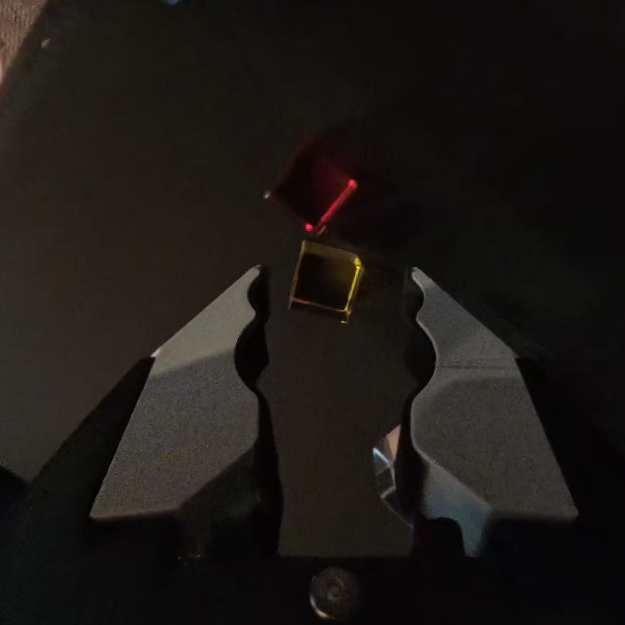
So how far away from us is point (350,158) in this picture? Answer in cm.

16.4

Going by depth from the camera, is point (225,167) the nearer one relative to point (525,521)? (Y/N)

N

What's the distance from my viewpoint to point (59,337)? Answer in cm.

19.9

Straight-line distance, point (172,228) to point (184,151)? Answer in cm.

3.2

